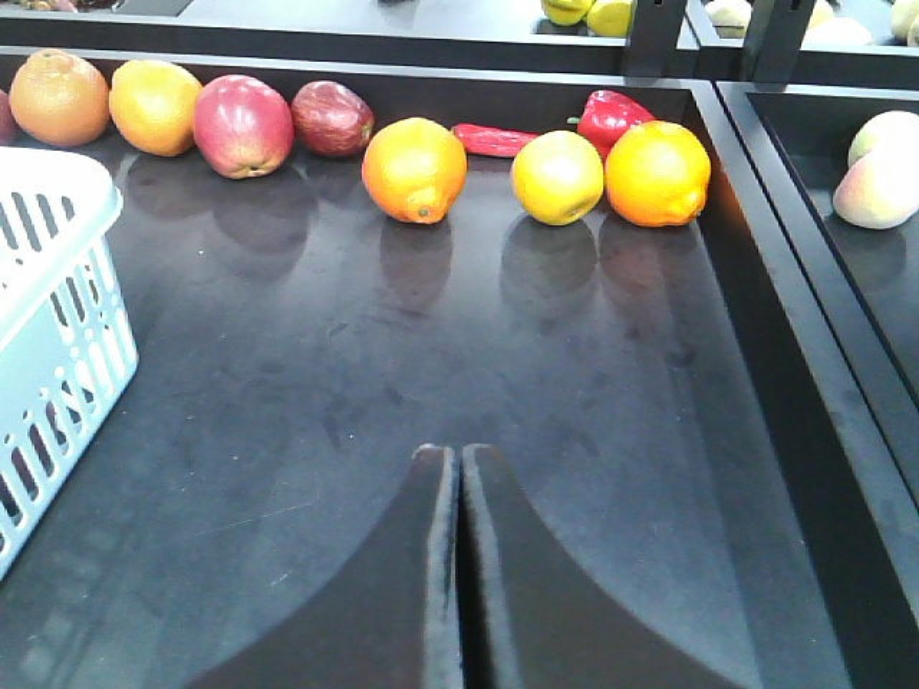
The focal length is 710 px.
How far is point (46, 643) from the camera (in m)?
0.365
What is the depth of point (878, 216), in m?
0.649
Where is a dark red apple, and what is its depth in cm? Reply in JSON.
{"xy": [333, 121], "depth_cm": 70.8}
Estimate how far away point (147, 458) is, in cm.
45.4
